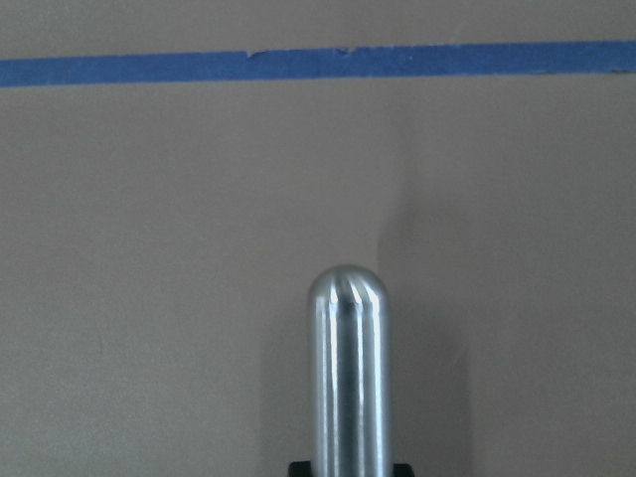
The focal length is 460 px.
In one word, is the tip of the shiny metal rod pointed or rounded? Rounded
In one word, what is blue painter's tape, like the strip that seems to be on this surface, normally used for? Masking
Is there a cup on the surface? No, there is no cup in view.
Find the depth of the steel rod @ <349, 378>. approximately 15.4 cm
